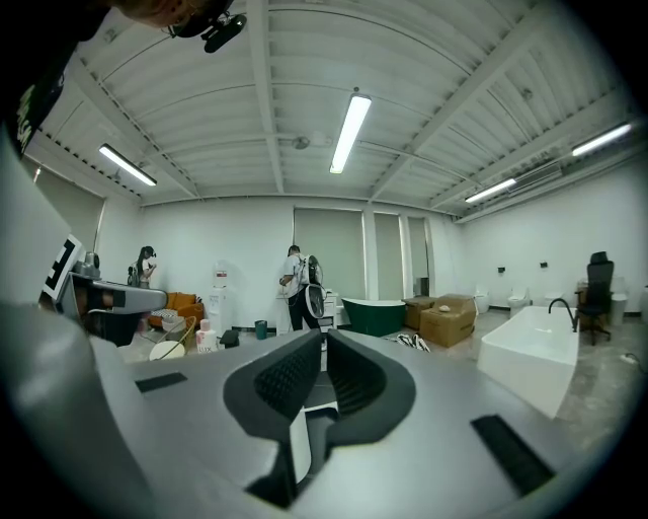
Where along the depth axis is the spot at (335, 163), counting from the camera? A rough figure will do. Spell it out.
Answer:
Six feet.
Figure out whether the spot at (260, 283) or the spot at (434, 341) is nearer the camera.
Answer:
The spot at (434, 341).
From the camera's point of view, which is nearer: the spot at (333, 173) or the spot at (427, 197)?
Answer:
The spot at (333, 173).
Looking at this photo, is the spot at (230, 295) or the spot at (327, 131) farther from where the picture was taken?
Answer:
The spot at (230, 295).
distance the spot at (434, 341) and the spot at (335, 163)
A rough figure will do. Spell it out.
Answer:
Ten feet.
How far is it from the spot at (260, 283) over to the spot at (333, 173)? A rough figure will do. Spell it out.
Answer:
Eight feet.
